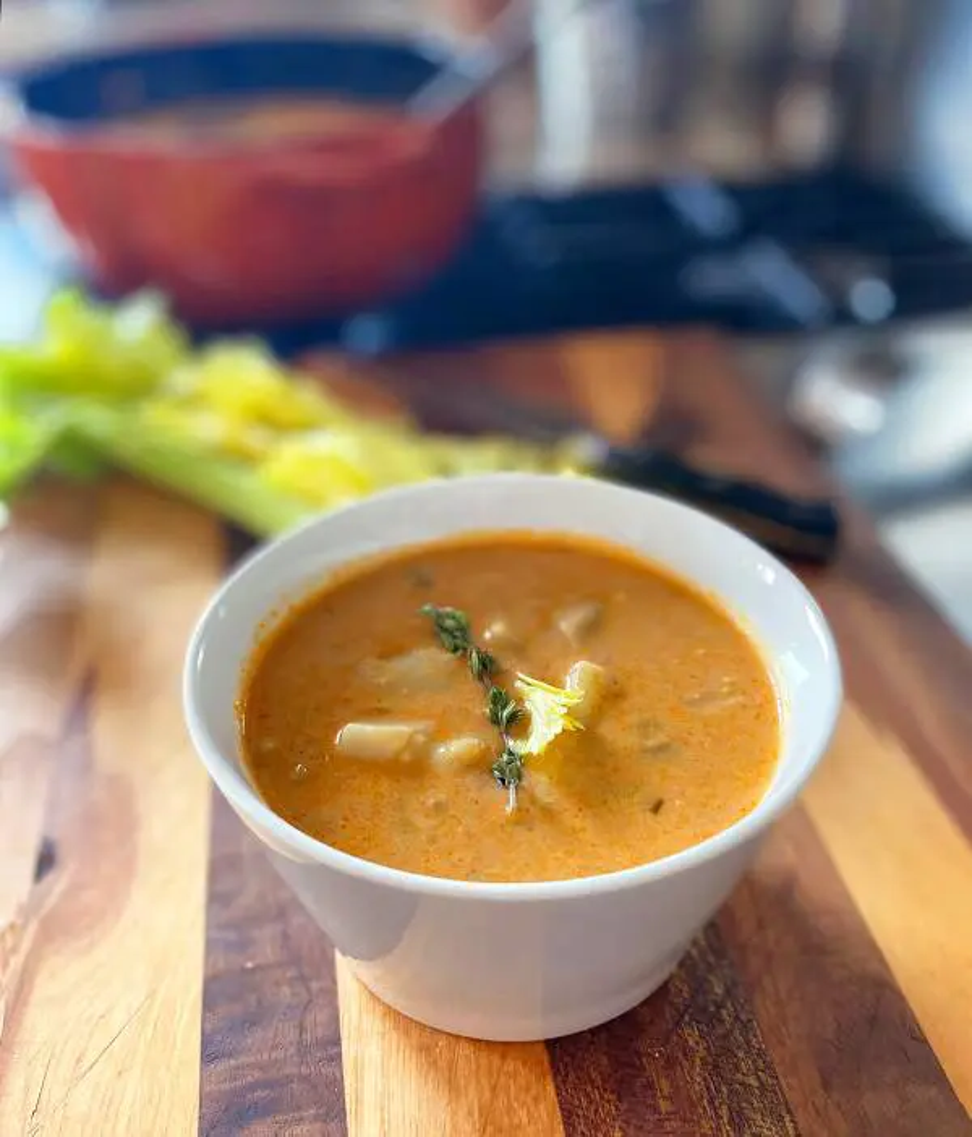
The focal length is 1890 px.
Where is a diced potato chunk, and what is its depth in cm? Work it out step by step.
Position in the image: (383, 740)
Edge pixels: (336, 742), (426, 739)
Size in pixels = sqrt((426 - 336)**2 + (742 - 739)**2) = 90 px
True size ~ 2.0 cm
Distance from the camera = focal length * true size / size in pixels = 1890 * 2.0 / 90 = 42.0 cm
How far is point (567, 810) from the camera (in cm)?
39.6
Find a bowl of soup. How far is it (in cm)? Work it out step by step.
Position in the image: (511, 737)
Edge pixels: (195, 742), (831, 728)
Size in pixels = sqrt((831 - 195)**2 + (742 - 728)**2) = 636 px
True size ~ 13.9 cm
Distance from the camera = focal length * true size / size in pixels = 1890 * 13.9 / 636 = 41.3 cm
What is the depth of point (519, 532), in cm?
48.0
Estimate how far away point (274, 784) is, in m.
0.404
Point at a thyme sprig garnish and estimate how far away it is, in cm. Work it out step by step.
Position in the image: (494, 694)
Edge pixels: (449, 608), (515, 807)
Size in pixels = sqrt((515 - 449)**2 + (807 - 608)**2) = 210 px
True size ~ 4.7 cm
Distance from the camera = focal length * true size / size in pixels = 1890 * 4.7 / 210 = 42.3 cm
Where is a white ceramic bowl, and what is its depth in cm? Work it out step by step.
Position in the image: (535, 922)
Edge pixels: (399, 1009), (656, 499)
Size in pixels = sqrt((656 - 399)**2 + (1009 - 499)**2) = 571 px
True size ~ 12.0 cm
Distance from the camera = focal length * true size / size in pixels = 1890 * 12.0 / 571 = 39.7 cm
